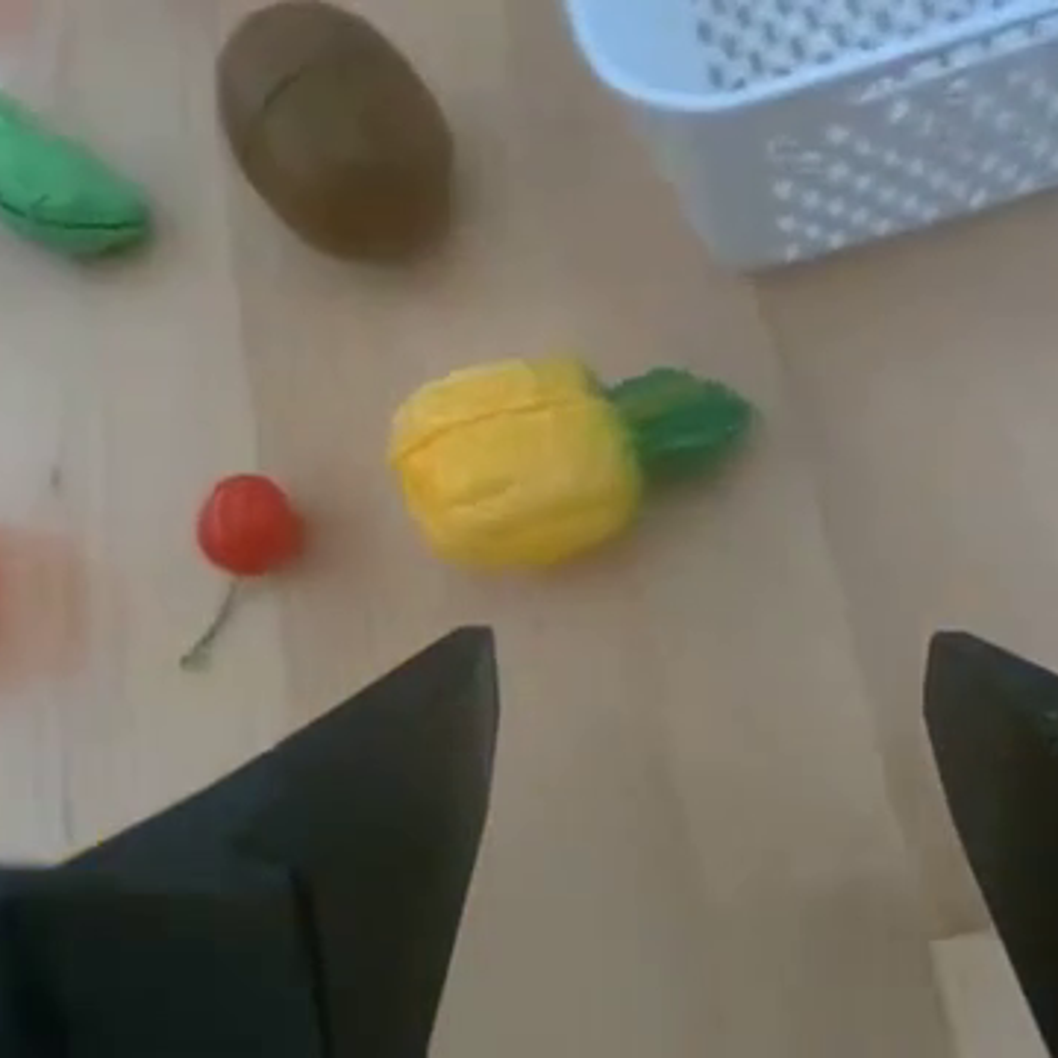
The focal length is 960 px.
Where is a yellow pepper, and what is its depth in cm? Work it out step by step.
Location: (536, 462)
Edges: (395, 471), (727, 451)
Apparent span = sqrt((727 - 395)^2 + (471 - 451)^2) = 333 px
Real span ≈ 7.5 cm
Distance = focal length * real span / apparent span = 960 * 7.5 / 333 = 21.6 cm
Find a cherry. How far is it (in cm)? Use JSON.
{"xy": [248, 524], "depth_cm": 24.1}
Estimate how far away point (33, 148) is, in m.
0.273
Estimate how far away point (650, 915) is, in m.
0.218
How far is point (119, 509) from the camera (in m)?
0.272
